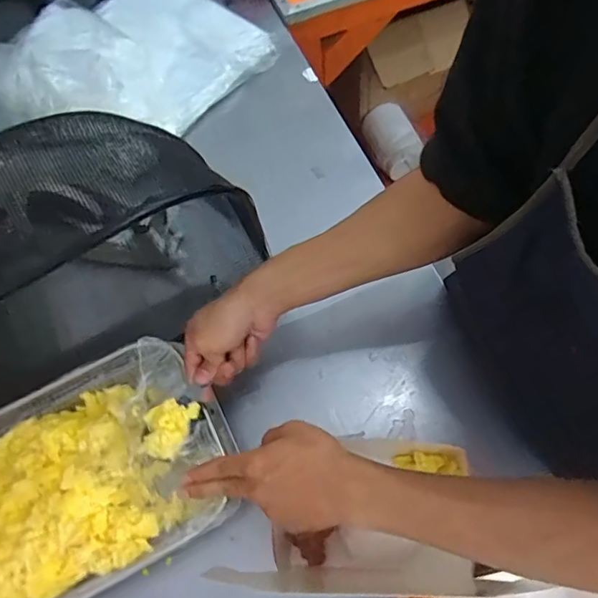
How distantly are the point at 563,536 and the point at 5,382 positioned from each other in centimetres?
64.7

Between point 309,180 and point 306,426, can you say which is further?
point 309,180

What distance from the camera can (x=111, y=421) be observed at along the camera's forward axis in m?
0.53

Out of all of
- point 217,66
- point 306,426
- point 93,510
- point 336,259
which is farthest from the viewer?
point 217,66

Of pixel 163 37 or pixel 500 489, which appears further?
pixel 163 37

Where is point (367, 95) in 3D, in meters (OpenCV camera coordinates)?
(0.189, -0.558, 1.378)

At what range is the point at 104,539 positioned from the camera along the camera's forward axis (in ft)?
1.66

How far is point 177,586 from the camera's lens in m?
0.52

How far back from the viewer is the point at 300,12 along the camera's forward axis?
79.1 centimetres

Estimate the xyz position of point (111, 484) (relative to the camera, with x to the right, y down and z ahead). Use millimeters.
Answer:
(-186, 186, 519)

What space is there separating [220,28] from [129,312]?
17.22 inches

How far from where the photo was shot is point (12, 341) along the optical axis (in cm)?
65.1

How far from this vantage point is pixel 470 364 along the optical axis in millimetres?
548

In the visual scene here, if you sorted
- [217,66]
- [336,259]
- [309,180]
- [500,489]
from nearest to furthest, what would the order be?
[500,489] → [336,259] → [217,66] → [309,180]

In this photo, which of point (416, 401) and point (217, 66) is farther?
point (217, 66)

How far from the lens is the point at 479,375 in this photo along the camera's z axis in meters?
0.54

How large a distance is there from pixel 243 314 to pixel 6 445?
11.84 inches

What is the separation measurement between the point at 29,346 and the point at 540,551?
2.030ft

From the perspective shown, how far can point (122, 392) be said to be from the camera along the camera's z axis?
1.831 ft

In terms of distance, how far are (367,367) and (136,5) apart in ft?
2.13

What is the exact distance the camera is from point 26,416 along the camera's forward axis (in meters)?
0.57

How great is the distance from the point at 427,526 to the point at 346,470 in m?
0.07

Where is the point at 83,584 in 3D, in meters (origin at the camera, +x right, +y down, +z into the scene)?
(-0.206, 0.275, 0.500)
